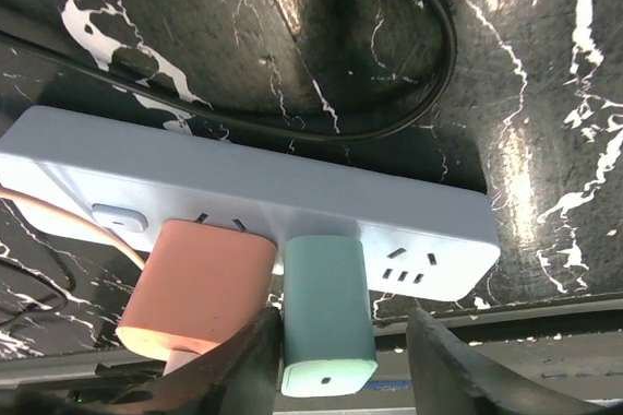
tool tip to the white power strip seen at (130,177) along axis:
3 centimeters.
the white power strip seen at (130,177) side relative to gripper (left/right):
Left.
